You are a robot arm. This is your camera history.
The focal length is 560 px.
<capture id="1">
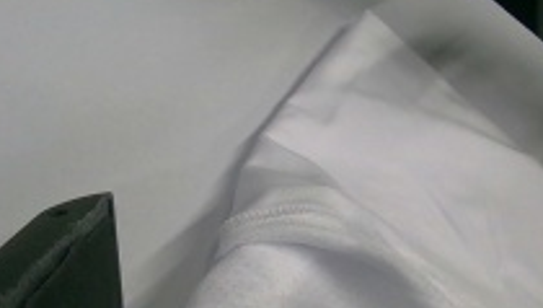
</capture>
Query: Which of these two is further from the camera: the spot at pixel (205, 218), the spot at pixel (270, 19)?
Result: The spot at pixel (270, 19).
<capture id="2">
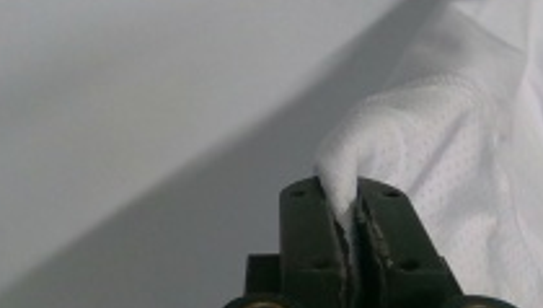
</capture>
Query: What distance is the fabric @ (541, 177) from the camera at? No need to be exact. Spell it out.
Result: Eight inches.
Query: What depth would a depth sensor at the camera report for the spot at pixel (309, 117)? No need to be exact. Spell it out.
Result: Seven inches.
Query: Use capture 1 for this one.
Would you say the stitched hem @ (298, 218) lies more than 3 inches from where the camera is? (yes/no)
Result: Yes.
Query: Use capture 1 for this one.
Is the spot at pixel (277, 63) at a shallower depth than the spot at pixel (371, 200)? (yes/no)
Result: No.
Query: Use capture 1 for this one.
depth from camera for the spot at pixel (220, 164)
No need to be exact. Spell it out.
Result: Seven inches.
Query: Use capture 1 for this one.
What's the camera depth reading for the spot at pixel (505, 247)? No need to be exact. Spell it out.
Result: Nine inches.
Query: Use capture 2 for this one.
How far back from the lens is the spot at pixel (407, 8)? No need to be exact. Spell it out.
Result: Nine inches.
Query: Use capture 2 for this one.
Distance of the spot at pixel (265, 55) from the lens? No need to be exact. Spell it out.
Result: Eight inches.
